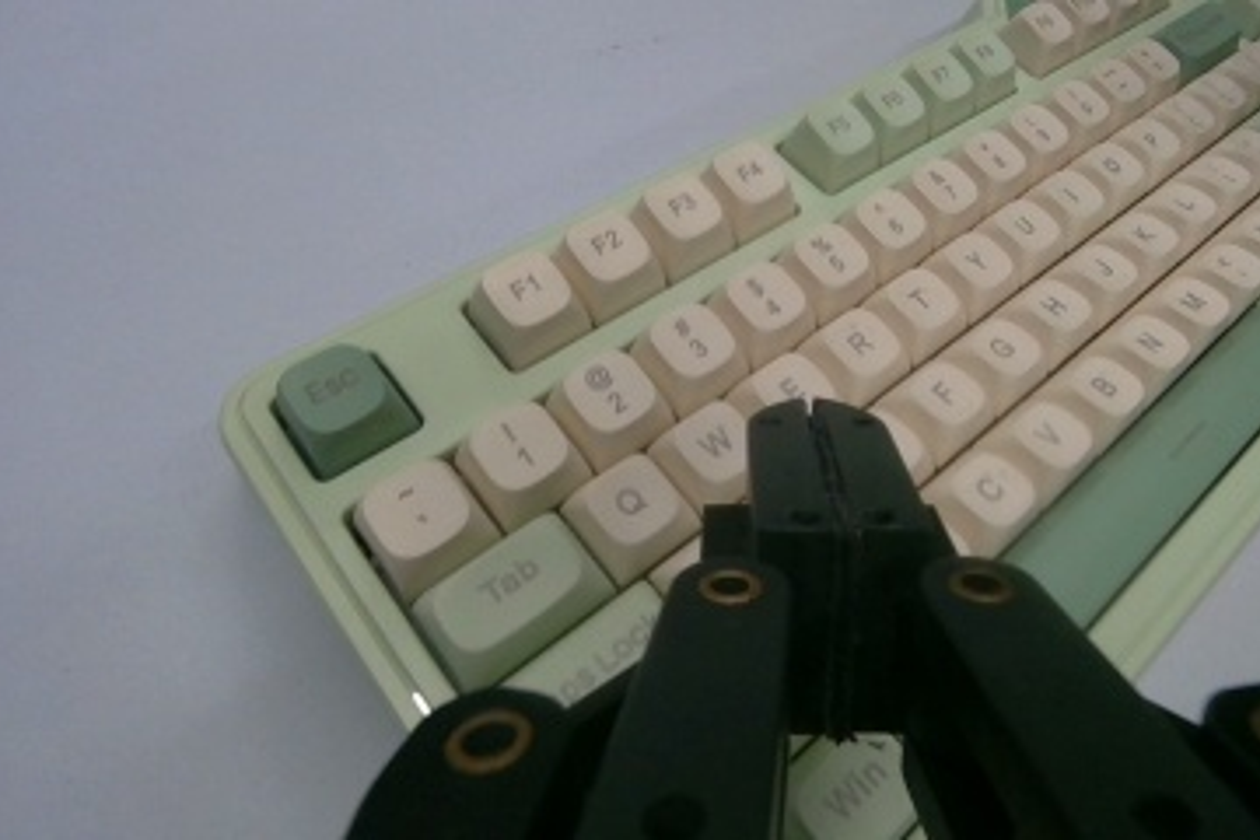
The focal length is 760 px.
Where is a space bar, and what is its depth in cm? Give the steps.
Location: (1100, 530)
Opposite edges: (1146, 416), (1212, 483)
Size in pixels = sqrt((1212 - 1146)^2 + (483 - 416)^2) = 94 px
True size: about 1.7 cm
Depth = focal length * true size / size in pixels = 760 * 1.7 / 94 = 13.7 cm
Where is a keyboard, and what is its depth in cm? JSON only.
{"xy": [1086, 246], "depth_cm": 18.0}
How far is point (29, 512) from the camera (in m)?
0.151
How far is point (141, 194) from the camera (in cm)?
20.0
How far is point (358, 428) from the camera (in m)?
0.127
